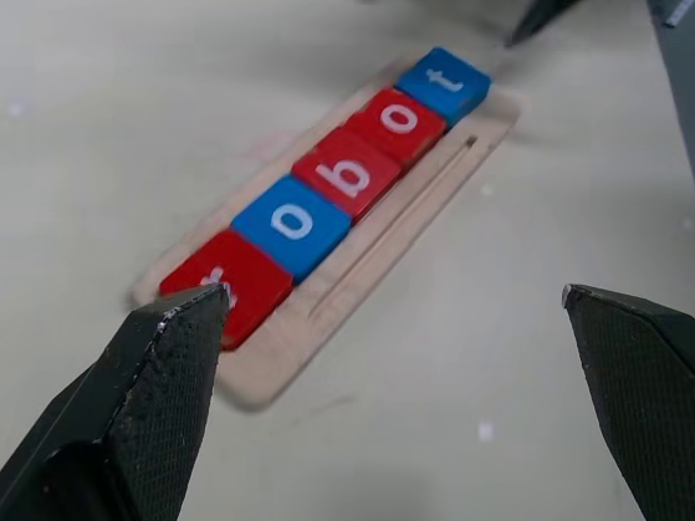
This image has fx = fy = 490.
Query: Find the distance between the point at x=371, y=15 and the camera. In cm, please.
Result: Around 23.6 cm.
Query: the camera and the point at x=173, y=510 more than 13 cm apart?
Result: No.
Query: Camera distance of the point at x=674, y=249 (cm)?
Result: Around 18.9 cm.
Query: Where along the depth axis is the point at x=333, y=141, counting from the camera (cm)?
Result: Around 18.7 cm.
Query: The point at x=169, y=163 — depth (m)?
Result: Around 0.183 m.
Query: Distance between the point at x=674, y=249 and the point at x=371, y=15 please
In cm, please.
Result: Around 17.0 cm.
